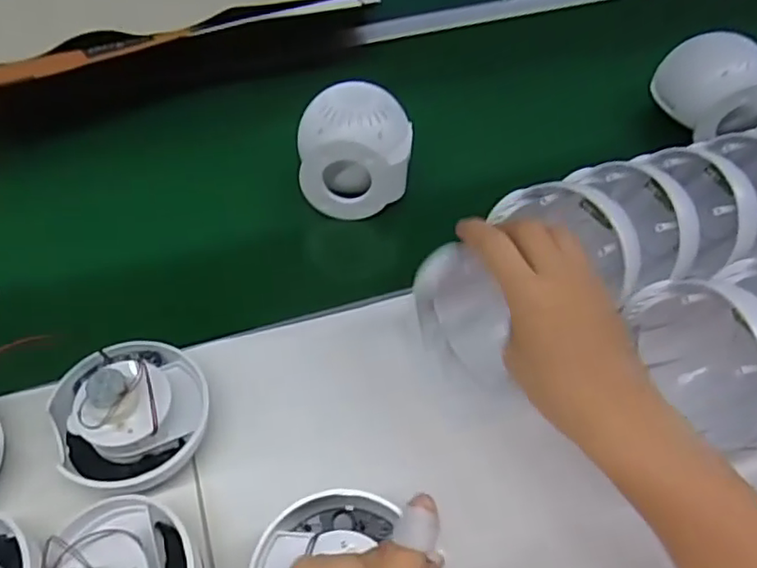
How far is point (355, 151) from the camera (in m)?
0.565
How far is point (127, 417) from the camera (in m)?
0.400
